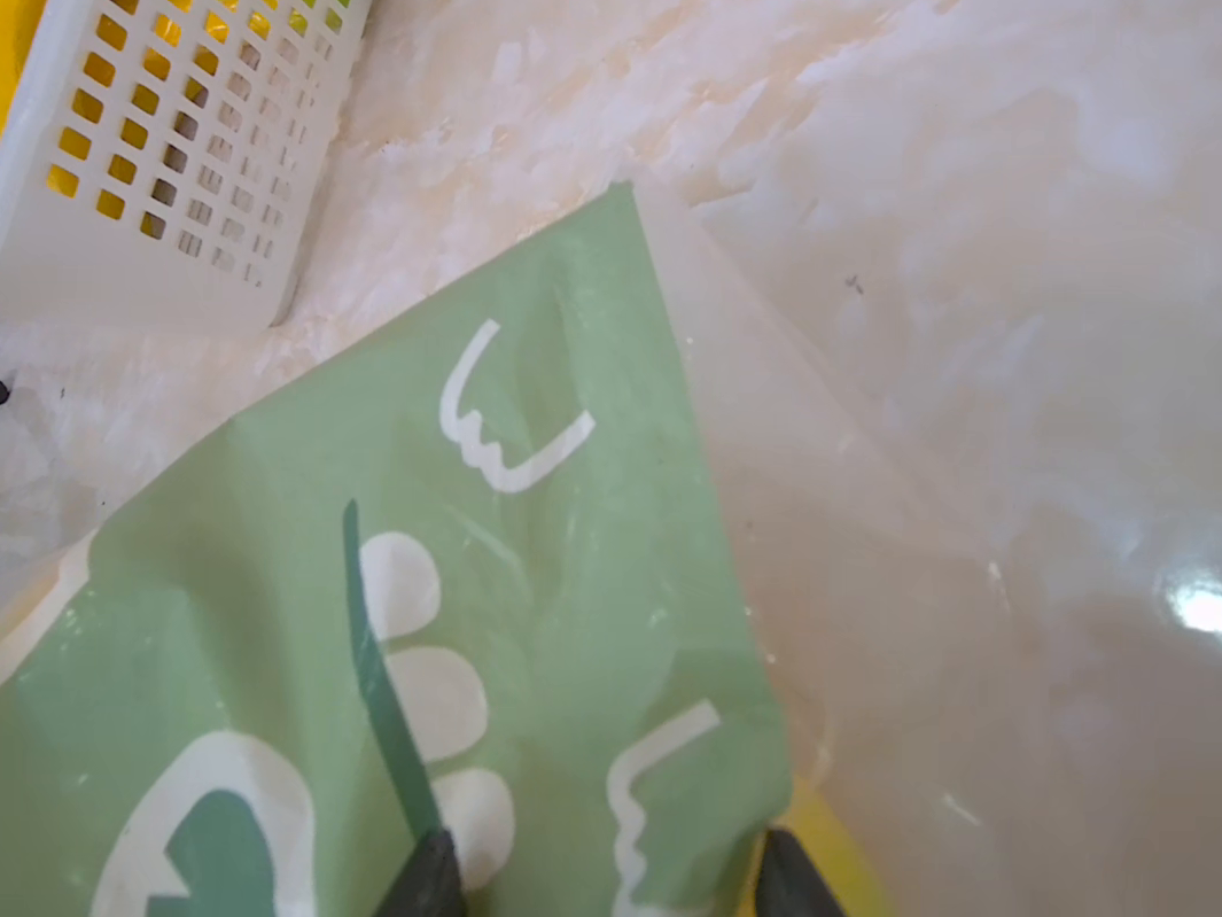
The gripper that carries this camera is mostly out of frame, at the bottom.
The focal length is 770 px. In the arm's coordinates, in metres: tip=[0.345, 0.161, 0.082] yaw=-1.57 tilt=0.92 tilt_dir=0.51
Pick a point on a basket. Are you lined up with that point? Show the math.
Basket: at (181, 91)
Spot straight below the gripper: (624, 886)
Error right in the picture: about -0.158 m
Error up in the picture: about 0.183 m
Picture right, in the arm's axes = (cos(yaw), sin(yaw)) = (cos(-1.57), sin(-1.57)) = (0.001, -1.000)
Picture up, in the arm's axes = (-sin(yaw), cos(yaw)) = (1.000, 0.001)
Move = error right * picture right + error up * picture up = -0.158 * (0.001, -1.000) + 0.183 * (1.000, 0.001) = (0.183, 0.158) m
New position = tip + move = (0.345, 0.161) + (0.183, 0.158) = (0.528, 0.319) m
Length of the move = sqrt(0.183^2 + 0.158^2) = 0.242 m
Lined up (within 0.02 m)? 0.242 >= 0.02, so no
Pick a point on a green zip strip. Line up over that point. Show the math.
Green zip strip: at (388, 722)
Spot straight below the gripper: (624, 886)
Error right in the picture: about -0.032 m
Error up in the picture: about 0.018 m
Picture right, in the arm's axes = (cos(yaw), sin(yaw)) = (cos(-1.57), sin(-1.57)) = (0.001, -1.000)
Picture up, in the arm's axes = (-sin(yaw), cos(yaw)) = (1.000, 0.001)
Move = error right * picture right + error up * picture up = -0.032 * (0.001, -1.000) + 0.018 * (1.000, 0.001) = (0.018, 0.032) m
New position = tip + move = (0.345, 0.161) + (0.018, 0.032) = (0.363, 0.193) m
Length of the move = sqrt(0.018^2 + 0.032^2) = 0.037 m
Lined up to begin with (within 0.02 m)? 0.037 >= 0.02, so no
